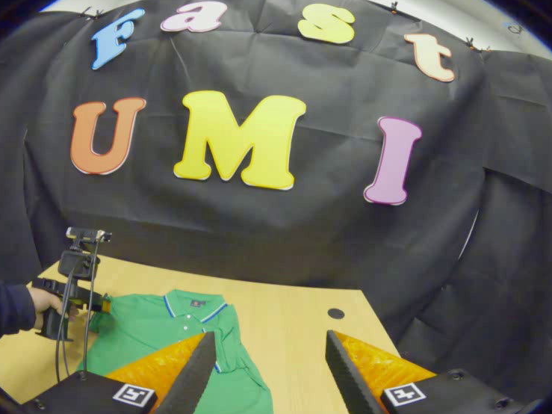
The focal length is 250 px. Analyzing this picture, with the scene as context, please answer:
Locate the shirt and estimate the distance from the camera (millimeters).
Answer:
(222, 412), 261 millimeters

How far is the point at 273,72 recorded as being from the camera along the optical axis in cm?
61.5

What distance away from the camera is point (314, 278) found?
77.9 cm

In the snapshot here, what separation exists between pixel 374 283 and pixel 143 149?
93.8 centimetres

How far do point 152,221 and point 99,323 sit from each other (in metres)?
0.40

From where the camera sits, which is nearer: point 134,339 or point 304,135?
point 134,339

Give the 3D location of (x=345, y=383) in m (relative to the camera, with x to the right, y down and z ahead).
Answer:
(0.036, 0.098, 0.084)

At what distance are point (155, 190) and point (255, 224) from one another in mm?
335

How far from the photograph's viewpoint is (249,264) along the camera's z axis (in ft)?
2.46

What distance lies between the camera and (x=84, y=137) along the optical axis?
2.005 ft

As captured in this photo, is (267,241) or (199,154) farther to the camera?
(267,241)

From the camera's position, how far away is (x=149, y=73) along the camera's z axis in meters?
0.59

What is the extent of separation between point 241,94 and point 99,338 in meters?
0.81

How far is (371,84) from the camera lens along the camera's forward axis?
0.61 meters

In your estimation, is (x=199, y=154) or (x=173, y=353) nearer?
(x=173, y=353)

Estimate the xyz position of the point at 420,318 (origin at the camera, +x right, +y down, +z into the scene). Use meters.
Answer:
(0.630, 0.516, 0.780)

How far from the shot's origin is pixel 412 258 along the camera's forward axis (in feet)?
2.45

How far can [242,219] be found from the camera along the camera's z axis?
70.7 cm
